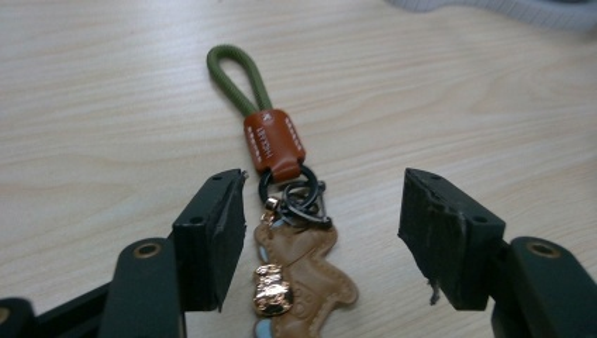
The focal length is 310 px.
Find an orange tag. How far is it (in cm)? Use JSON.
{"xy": [275, 144], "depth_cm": 14.6}
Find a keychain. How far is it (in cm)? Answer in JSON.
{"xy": [303, 286], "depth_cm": 11.7}
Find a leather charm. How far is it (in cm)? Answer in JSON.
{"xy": [294, 248], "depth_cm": 12.4}
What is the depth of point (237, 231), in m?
0.088
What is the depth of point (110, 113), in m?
0.158
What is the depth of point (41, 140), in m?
0.144
